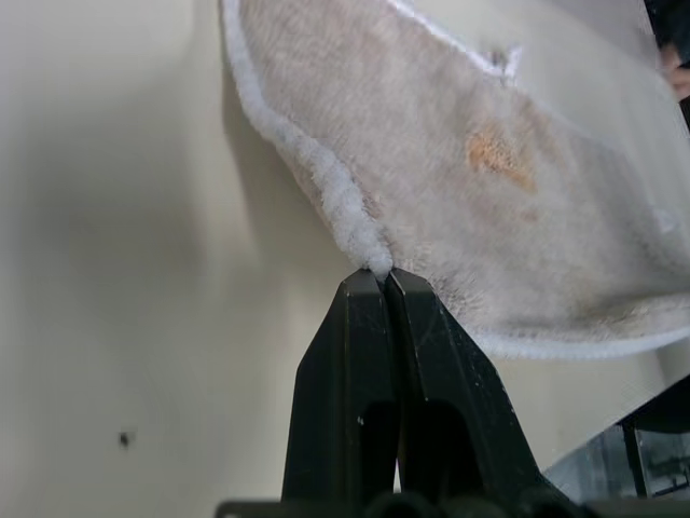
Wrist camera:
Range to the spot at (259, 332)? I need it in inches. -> It's about 6.0 in away.
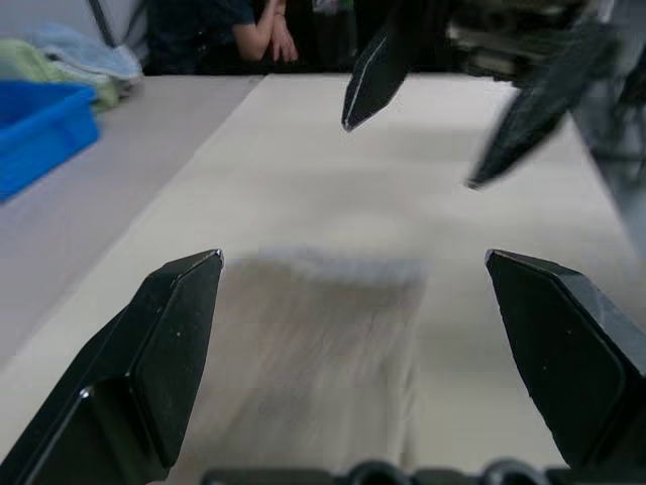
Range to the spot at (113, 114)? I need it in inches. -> It's about 22.6 in away.
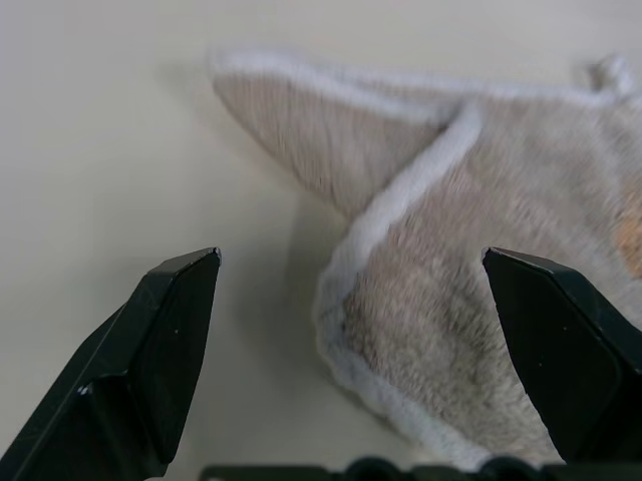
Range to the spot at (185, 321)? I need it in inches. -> It's about 3.0 in away.
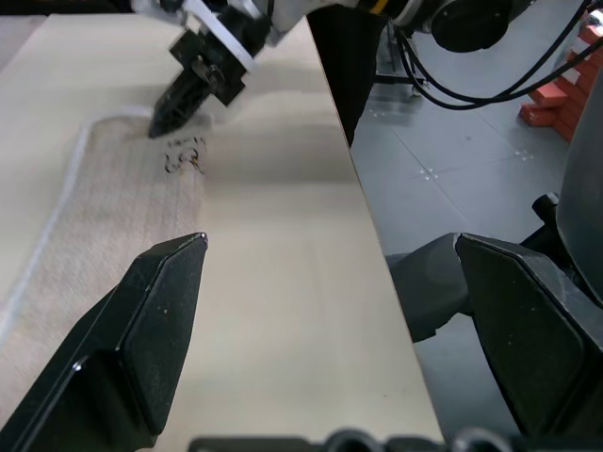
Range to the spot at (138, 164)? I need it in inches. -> It's about 12.6 in away.
